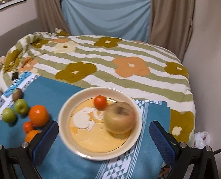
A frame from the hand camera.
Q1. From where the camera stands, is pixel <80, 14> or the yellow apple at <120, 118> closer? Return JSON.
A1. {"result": "yellow apple at <120, 118>"}

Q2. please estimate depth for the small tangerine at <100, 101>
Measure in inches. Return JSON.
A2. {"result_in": 10.9}

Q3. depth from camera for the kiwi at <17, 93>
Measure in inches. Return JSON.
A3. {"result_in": 11.2}

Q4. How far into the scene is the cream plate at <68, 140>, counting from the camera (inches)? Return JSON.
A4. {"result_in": 8.1}

